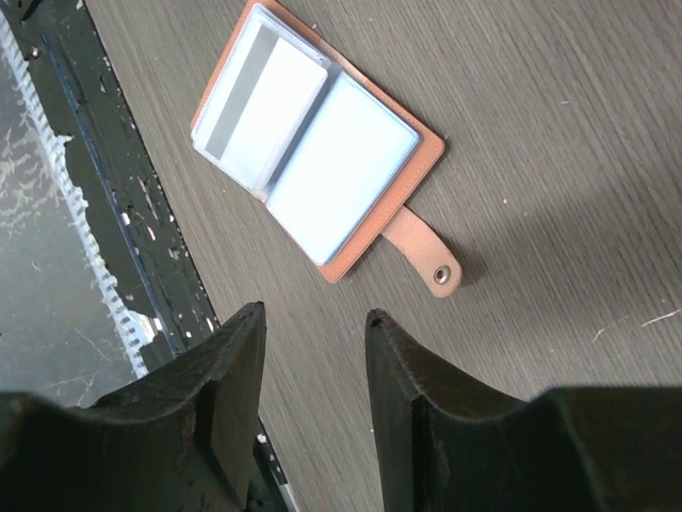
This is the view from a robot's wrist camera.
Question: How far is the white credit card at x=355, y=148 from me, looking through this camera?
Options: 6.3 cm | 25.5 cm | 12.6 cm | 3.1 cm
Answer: 25.5 cm

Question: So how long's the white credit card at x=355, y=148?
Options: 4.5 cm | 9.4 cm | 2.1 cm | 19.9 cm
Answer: 9.4 cm

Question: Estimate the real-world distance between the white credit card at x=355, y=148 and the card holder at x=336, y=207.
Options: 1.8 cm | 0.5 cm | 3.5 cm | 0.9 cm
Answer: 3.5 cm

